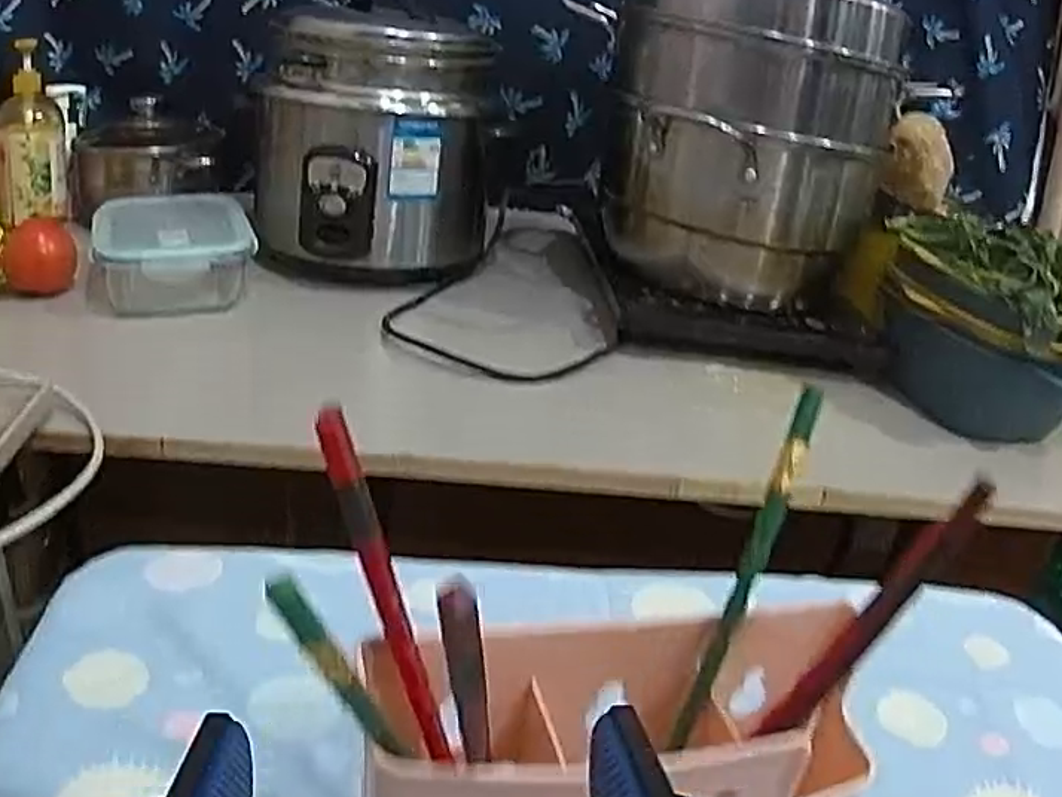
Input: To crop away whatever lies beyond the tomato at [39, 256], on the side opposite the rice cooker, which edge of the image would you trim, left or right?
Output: left
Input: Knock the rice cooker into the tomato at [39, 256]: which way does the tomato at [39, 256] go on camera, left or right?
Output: left
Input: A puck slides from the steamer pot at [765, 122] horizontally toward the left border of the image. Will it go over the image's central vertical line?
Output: yes
